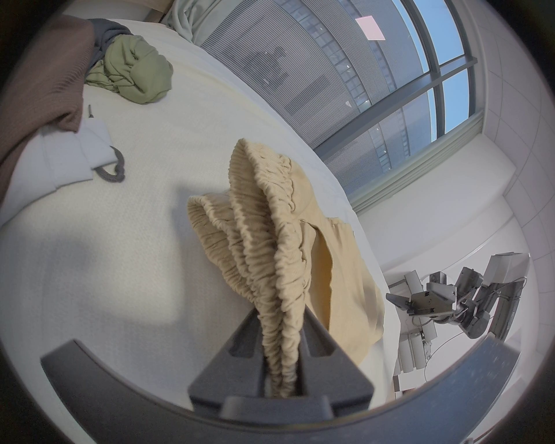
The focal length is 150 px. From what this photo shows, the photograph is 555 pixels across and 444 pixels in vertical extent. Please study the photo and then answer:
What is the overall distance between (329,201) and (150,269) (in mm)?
499

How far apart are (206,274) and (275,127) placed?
1.608 feet

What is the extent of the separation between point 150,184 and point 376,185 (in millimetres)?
1927

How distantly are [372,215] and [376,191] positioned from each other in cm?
37.1

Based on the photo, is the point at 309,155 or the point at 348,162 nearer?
the point at 309,155

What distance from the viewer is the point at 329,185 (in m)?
0.698

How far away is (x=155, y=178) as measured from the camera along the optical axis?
0.290ft

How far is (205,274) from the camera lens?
3.45 inches

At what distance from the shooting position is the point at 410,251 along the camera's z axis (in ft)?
4.760

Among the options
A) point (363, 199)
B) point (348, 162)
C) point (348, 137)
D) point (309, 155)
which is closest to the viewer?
point (309, 155)

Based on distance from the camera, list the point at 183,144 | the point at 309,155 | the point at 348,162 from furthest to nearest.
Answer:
the point at 348,162, the point at 309,155, the point at 183,144

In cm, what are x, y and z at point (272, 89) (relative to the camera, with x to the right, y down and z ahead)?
(-3.7, -97.3, 86.9)

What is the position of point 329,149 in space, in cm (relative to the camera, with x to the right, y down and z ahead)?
(47.5, -66.9, 124.0)

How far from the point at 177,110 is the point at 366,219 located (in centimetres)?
217.0

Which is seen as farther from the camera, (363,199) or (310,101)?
(363,199)

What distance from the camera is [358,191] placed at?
1639 mm

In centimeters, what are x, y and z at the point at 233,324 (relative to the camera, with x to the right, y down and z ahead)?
(-2.9, 6.6, 8.3)

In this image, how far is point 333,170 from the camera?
1.473 meters

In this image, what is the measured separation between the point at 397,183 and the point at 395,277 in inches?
54.37

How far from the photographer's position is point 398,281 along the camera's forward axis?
1755 mm

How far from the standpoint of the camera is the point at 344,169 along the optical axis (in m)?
1.479

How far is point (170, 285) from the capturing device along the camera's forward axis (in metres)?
0.068

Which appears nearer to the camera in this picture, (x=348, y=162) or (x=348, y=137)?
(x=348, y=137)
